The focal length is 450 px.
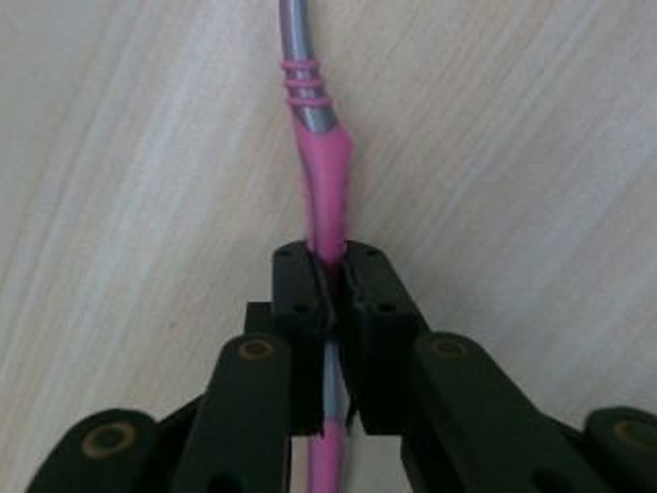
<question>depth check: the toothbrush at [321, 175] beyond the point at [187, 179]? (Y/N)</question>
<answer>N</answer>
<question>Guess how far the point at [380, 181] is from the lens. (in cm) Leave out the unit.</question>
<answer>11.0</answer>
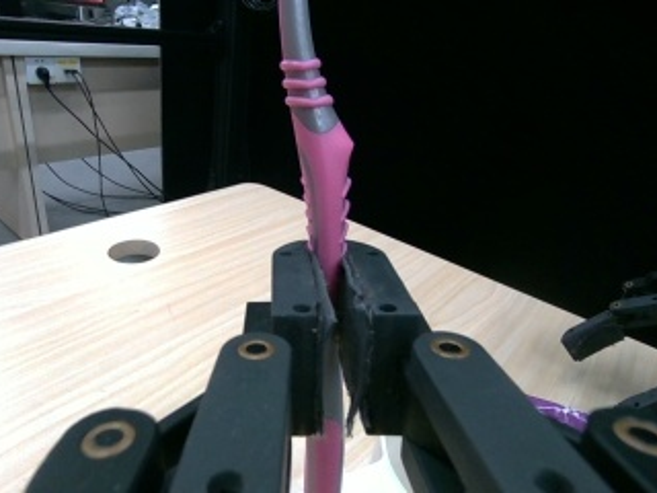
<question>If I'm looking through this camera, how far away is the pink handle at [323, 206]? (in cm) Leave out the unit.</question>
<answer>9.7</answer>
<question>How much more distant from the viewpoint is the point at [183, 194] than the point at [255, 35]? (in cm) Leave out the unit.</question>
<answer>23.4</answer>
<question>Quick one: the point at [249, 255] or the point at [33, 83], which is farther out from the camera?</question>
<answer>point at [33, 83]</answer>
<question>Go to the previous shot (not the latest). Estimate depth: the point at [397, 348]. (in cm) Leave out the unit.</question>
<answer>7.5</answer>
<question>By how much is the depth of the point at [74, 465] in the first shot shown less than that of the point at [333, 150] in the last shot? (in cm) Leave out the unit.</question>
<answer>4.5</answer>
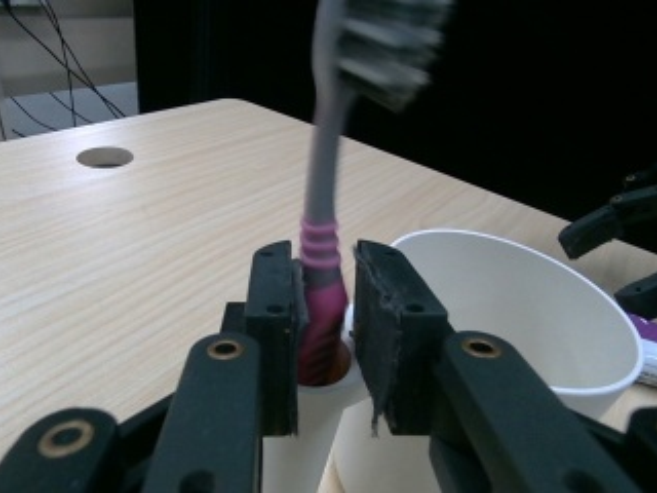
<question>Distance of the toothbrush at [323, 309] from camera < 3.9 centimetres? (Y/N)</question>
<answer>N</answer>
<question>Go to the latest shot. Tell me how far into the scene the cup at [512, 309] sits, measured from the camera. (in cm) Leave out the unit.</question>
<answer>17.6</answer>
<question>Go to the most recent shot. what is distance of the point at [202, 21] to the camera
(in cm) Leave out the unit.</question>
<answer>111.4</answer>
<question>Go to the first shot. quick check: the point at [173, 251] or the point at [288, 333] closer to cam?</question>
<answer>point at [288, 333]</answer>
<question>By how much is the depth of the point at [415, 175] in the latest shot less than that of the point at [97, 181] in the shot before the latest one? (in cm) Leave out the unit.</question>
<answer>120.3</answer>
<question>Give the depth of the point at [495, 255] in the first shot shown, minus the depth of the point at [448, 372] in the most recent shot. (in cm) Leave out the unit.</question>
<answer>4.4</answer>
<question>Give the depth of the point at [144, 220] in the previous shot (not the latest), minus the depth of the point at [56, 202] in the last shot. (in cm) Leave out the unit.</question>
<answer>17.4</answer>
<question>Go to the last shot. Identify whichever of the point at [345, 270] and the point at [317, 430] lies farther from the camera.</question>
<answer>point at [345, 270]</answer>
